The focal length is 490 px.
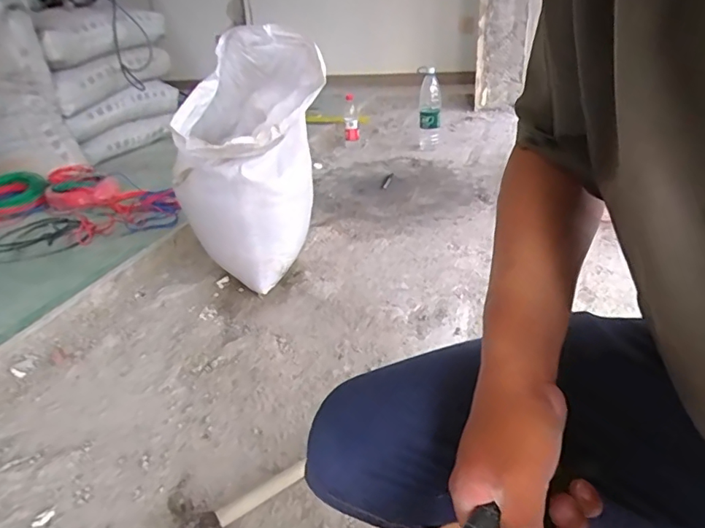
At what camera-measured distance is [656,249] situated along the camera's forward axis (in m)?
0.235

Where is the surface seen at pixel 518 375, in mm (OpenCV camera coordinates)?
(106, 71, 311)

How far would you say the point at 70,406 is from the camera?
835mm

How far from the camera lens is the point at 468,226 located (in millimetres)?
1341

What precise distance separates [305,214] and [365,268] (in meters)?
0.192

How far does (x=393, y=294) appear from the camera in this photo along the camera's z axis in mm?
1061

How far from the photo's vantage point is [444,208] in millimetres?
1474

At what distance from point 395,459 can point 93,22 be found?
157.3 centimetres

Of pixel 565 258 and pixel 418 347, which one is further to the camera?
pixel 418 347

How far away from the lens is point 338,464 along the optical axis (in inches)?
16.03

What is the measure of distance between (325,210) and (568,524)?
128.3cm

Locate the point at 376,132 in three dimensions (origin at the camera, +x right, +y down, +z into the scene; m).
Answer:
(0.113, -0.610, 2.263)

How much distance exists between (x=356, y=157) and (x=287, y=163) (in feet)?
3.304

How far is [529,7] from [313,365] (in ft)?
6.850

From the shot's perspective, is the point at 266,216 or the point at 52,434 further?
the point at 266,216

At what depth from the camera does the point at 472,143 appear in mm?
2025

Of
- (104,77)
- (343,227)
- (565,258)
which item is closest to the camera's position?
(565,258)

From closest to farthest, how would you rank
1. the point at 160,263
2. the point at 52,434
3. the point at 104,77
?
the point at 52,434, the point at 160,263, the point at 104,77

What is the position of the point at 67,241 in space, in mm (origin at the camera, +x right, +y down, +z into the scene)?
(-758, -61, 1300)

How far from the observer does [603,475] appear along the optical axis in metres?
0.348

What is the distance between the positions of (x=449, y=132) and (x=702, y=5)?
6.902 feet

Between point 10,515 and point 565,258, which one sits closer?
point 565,258

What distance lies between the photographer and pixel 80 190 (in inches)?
60.04
